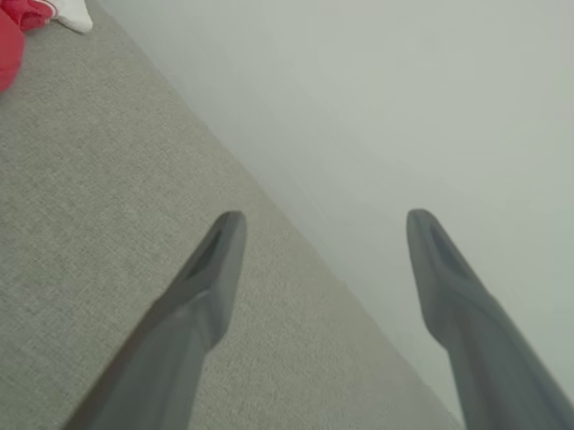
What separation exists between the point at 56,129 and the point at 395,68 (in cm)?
44.5

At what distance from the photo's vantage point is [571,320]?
707mm

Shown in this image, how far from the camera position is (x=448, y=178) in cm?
61.7

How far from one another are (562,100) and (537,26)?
0.116 m

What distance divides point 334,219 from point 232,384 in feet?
1.460

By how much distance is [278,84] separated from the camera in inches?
23.40

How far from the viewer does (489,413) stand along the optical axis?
0.190 feet

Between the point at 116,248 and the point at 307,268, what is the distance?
223 mm

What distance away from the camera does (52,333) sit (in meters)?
0.202

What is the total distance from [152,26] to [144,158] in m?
0.365

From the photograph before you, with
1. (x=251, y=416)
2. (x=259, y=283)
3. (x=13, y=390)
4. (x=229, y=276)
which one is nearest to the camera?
(x=229, y=276)

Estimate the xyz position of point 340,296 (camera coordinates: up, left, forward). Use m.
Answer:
(-0.094, -0.062, 0.463)

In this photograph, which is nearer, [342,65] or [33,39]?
[33,39]

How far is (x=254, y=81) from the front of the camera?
598 millimetres

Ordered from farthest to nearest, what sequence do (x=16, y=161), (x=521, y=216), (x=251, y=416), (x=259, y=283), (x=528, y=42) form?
1. (x=521, y=216)
2. (x=528, y=42)
3. (x=259, y=283)
4. (x=251, y=416)
5. (x=16, y=161)

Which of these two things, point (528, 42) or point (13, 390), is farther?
point (528, 42)

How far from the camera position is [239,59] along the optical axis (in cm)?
58.8

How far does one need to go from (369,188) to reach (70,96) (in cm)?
45.6

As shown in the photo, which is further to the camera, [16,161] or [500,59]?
[500,59]

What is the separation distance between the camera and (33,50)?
287 mm

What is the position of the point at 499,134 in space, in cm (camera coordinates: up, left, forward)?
(12.4, -32.3, 57.1)

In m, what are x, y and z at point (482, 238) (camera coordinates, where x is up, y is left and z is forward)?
(-0.041, -0.335, 0.656)

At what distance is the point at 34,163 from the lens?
0.240 meters
